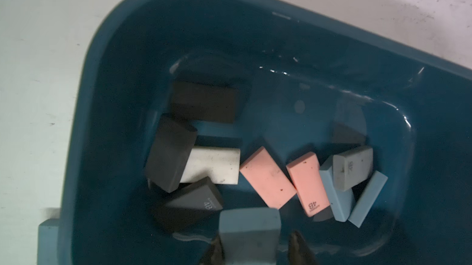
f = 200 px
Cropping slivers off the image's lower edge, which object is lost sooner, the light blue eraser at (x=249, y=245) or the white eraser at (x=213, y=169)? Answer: The light blue eraser
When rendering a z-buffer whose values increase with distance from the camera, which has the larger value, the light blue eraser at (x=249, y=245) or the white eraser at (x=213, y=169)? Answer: The white eraser
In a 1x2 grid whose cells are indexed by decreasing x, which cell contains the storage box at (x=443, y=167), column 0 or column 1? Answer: Column 0
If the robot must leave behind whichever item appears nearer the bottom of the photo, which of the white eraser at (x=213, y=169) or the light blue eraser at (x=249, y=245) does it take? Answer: The white eraser
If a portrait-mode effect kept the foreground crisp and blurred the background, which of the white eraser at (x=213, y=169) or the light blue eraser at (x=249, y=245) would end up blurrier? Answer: The white eraser
